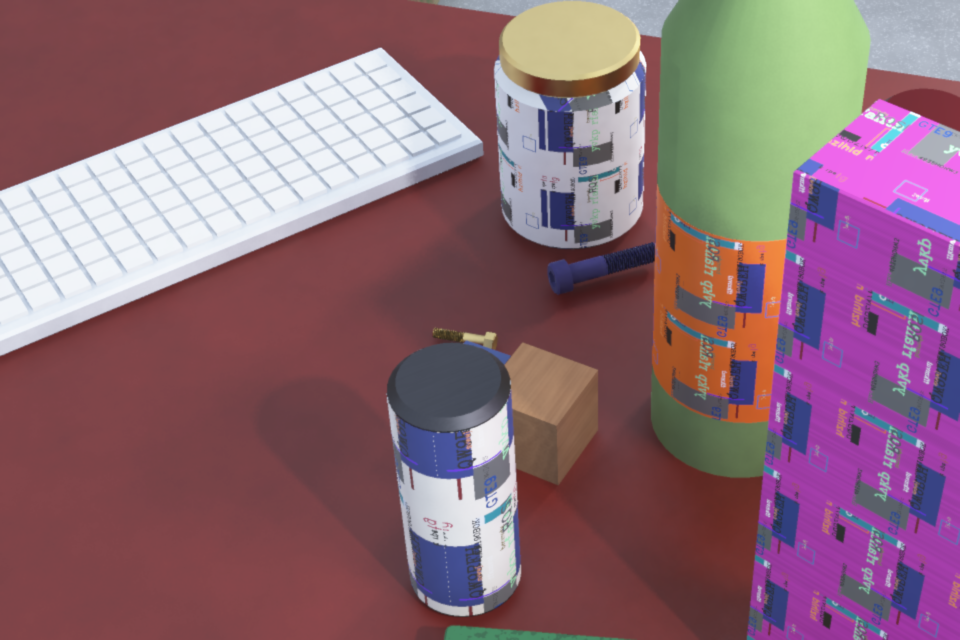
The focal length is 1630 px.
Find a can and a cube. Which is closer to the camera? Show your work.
Can: pixel (456, 477), depth ≈ 69.5 cm
Cube: pixel (551, 411), depth ≈ 80.0 cm
Comparison: 69.5 < 80.0
Closer to the camera: can
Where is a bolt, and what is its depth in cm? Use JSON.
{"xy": [597, 267], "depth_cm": 92.3}
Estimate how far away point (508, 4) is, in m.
2.662
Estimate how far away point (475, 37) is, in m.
1.127
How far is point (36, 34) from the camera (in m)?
1.159
